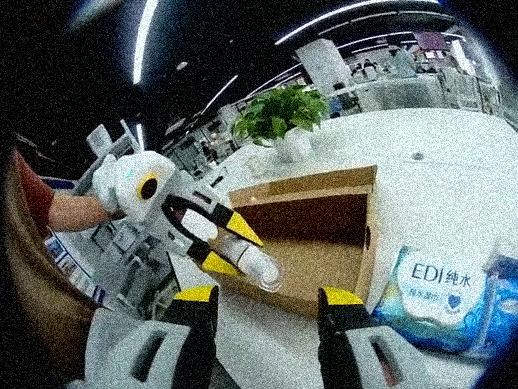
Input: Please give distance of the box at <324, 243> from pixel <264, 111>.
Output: 48.5 cm
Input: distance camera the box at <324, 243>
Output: 28.5 cm
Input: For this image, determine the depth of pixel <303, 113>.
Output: 53.4 cm
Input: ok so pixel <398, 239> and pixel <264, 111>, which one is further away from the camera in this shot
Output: pixel <264, 111>
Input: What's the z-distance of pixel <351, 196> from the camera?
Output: 21.6 cm
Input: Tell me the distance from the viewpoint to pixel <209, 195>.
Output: 18.8 cm
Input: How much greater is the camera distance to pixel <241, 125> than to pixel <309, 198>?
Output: 32.8 cm
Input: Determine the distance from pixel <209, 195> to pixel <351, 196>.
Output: 18.4 cm
